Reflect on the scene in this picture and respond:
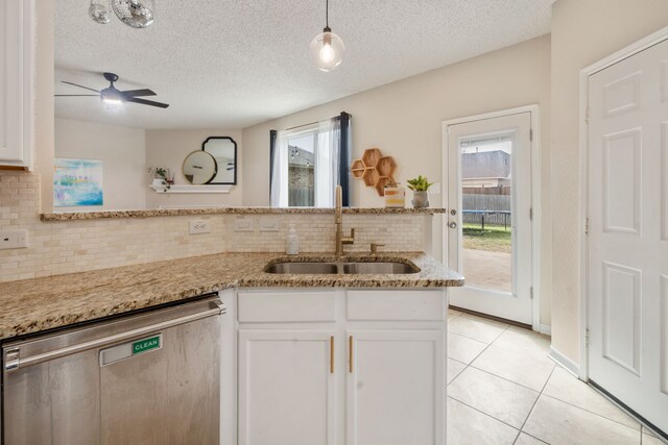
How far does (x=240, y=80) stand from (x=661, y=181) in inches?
145

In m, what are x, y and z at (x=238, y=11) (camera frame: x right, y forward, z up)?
(-0.72, 2.31, 1.60)

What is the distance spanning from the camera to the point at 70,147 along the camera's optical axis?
4.95 meters

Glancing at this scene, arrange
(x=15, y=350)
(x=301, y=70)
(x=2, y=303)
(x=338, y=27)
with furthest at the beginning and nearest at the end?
1. (x=301, y=70)
2. (x=338, y=27)
3. (x=2, y=303)
4. (x=15, y=350)

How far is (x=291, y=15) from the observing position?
2354mm

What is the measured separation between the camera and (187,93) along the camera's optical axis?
3.93m

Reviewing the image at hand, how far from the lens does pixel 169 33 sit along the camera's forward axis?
259 cm

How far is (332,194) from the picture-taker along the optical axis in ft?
14.3

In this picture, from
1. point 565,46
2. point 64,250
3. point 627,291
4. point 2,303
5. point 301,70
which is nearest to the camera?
point 2,303

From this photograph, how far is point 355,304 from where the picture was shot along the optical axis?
119 cm

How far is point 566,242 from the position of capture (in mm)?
2094

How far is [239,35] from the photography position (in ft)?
8.63

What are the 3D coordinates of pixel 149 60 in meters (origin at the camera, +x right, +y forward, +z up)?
(-1.84, 3.05, 1.62)

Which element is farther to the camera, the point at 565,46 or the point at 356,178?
the point at 356,178

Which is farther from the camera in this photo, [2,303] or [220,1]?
[220,1]

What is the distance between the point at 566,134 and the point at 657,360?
1390mm

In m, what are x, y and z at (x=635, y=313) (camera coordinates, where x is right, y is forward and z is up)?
(1.58, 1.60, -0.48)

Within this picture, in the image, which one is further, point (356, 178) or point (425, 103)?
point (356, 178)

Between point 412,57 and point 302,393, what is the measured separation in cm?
307

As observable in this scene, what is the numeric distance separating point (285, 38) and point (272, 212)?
70.6 inches

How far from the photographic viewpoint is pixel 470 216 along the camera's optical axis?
3.02m

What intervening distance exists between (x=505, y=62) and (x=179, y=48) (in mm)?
3022

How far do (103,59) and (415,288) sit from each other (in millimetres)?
3677
